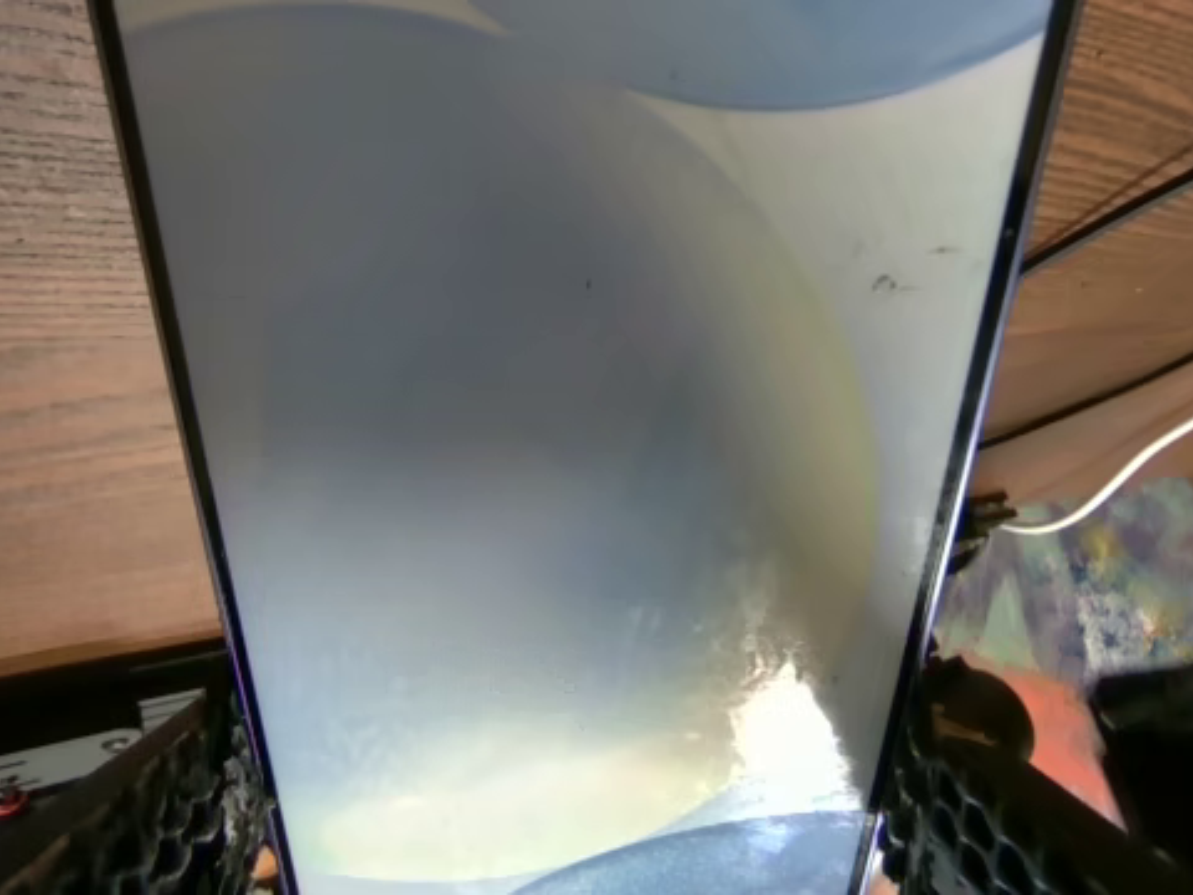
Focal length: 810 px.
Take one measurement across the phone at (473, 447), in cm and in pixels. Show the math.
Physical size ≈ 8.0 cm
Edges: (187, 447), (970, 447)
Apparent size = 970 − 187 = 783 px
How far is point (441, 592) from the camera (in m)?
0.088
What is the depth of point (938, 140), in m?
0.069
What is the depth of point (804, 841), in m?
0.108
